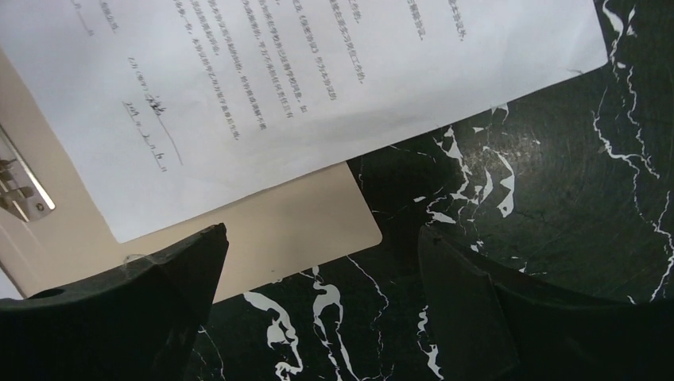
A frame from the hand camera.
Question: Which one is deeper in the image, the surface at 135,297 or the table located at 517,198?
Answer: The table located at 517,198 is the farther one.

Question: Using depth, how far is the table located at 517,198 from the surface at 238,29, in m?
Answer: That's roughly 0.168 meters.

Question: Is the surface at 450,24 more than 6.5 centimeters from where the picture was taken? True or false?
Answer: True

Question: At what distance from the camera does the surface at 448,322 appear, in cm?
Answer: That's 11.1 centimeters.

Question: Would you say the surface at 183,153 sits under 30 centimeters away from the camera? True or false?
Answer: True

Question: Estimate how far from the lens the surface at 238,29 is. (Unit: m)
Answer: That's 0.175 meters.

